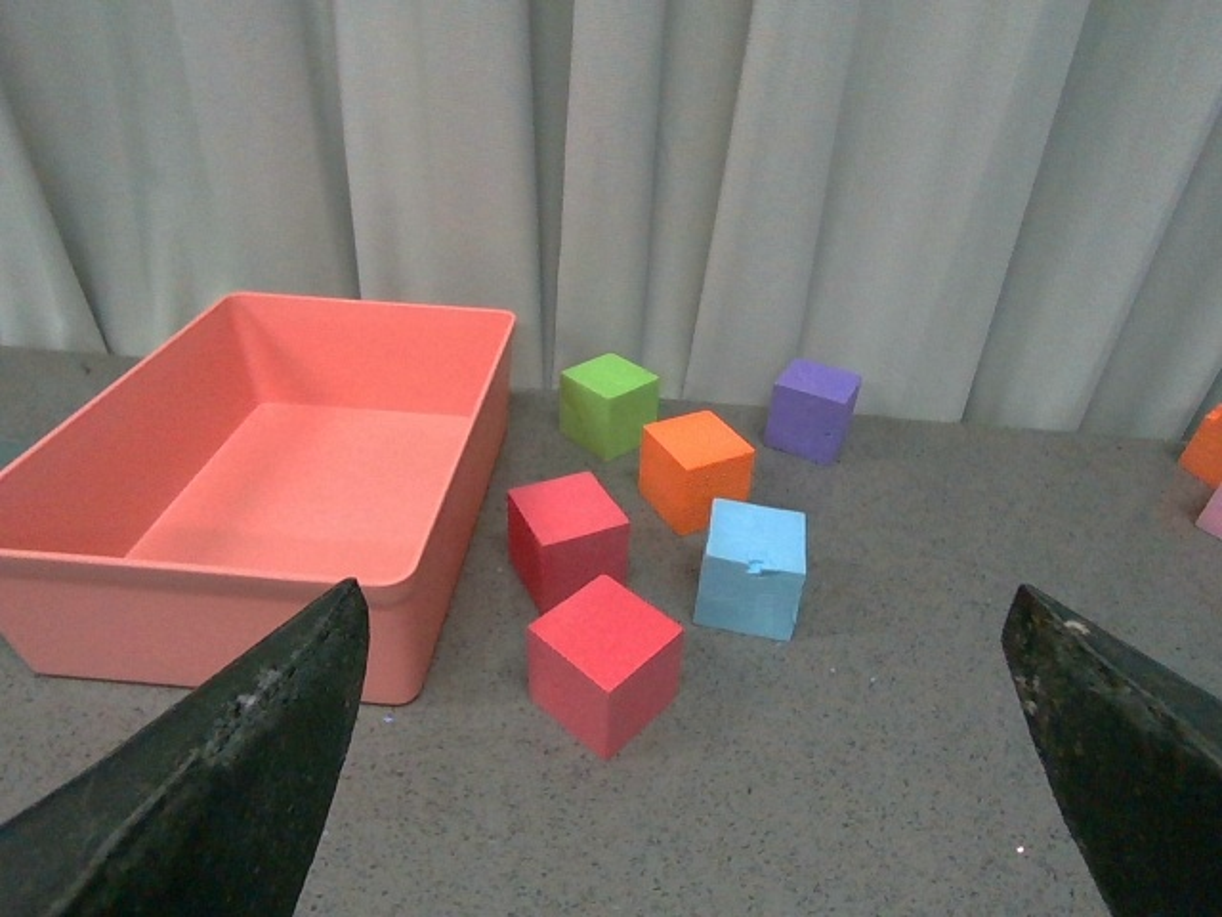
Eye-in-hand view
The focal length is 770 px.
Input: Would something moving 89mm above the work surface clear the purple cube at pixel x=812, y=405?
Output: Yes.
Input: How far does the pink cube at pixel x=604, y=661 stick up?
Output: 58mm.
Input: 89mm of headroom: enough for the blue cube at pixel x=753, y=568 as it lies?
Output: Yes.
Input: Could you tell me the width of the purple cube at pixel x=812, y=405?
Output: 67mm.
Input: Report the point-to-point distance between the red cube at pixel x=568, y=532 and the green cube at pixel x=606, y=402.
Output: 171mm.
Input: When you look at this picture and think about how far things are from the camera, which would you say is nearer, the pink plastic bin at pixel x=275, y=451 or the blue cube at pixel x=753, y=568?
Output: The blue cube.
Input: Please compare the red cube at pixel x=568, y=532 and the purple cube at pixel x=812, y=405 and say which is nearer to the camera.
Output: The red cube.
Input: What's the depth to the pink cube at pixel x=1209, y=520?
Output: 599mm.
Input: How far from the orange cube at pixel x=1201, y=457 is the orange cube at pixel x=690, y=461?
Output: 486mm.
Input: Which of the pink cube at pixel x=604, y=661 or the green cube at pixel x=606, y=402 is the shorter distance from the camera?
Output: The pink cube.
